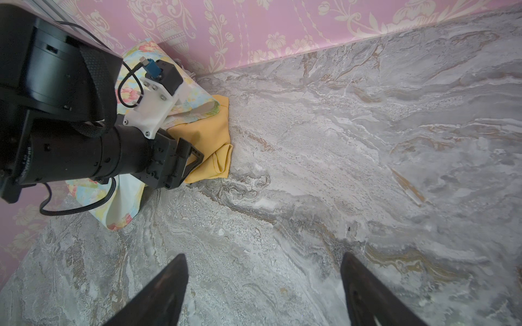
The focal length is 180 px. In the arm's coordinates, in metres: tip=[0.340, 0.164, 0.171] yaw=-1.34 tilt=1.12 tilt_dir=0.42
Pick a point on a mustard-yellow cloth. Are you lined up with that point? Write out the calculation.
Mustard-yellow cloth: at (207, 134)
Spot straight below the gripper: (309, 281)
Error right in the picture ~ -0.139 m
Error up in the picture ~ 0.212 m
Picture right, in the arm's axes = (cos(yaw), sin(yaw)) = (cos(-1.34), sin(-1.34)) = (0.229, -0.973)
Picture up, in the arm's axes = (-sin(yaw), cos(yaw)) = (0.973, 0.229)
Move = error right * picture right + error up * picture up = -0.139 * (0.229, -0.973) + 0.212 * (0.973, 0.229) = (0.174, 0.184) m
New position = tip + move = (0.340, 0.164) + (0.174, 0.184) = (0.514, 0.348) m
Distance to move = sqrt(0.174**2 + 0.184**2) = 0.253 m
Lined up (within 0.02 m)? 0.253 >= 0.02, so no
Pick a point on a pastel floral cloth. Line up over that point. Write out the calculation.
Pastel floral cloth: at (117, 212)
Spot straight below the gripper: (309, 281)
Error right in the picture ~ -0.360 m
Error up in the picture ~ 0.119 m
Picture right, in the arm's axes = (cos(yaw), sin(yaw)) = (cos(-1.34), sin(-1.34)) = (0.229, -0.973)
Picture up, in the arm's axes = (-sin(yaw), cos(yaw)) = (0.973, 0.229)
Move = error right * picture right + error up * picture up = -0.360 * (0.229, -0.973) + 0.119 * (0.973, 0.229) = (0.033, 0.378) m
New position = tip + move = (0.340, 0.164) + (0.033, 0.378) = (0.373, 0.542) m
Distance to move = sqrt(0.033**2 + 0.378**2) = 0.379 m
Already lined up (within 0.02 m)? 0.379 >= 0.02, so no
